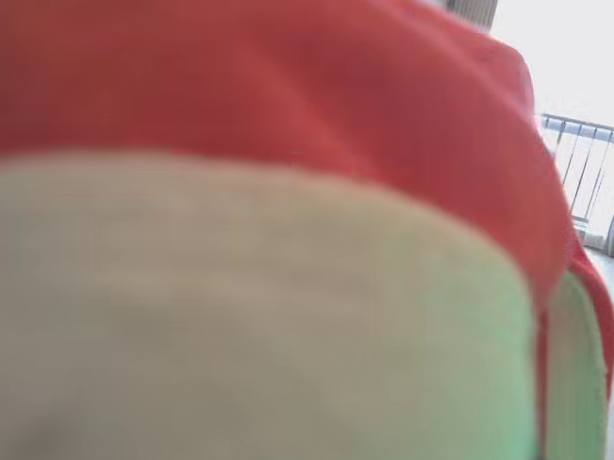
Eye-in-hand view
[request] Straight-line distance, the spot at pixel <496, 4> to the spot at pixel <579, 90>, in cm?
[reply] 91.1
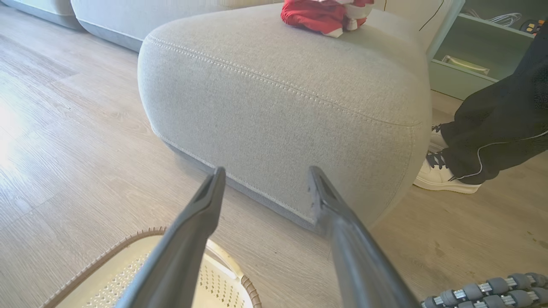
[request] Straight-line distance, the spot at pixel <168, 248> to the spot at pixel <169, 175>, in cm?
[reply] 57.0
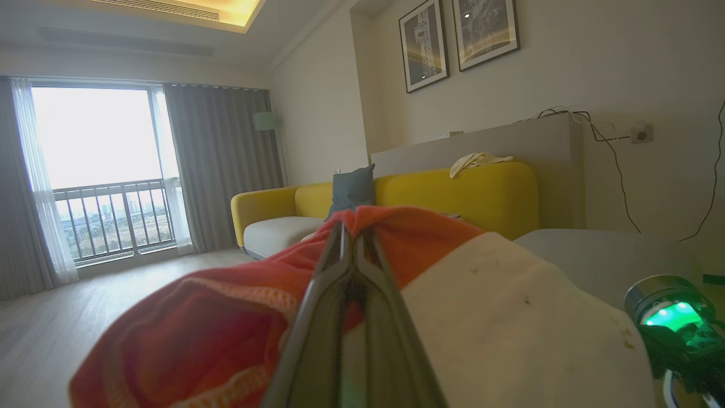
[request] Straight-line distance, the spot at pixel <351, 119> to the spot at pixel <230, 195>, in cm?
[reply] 190.4
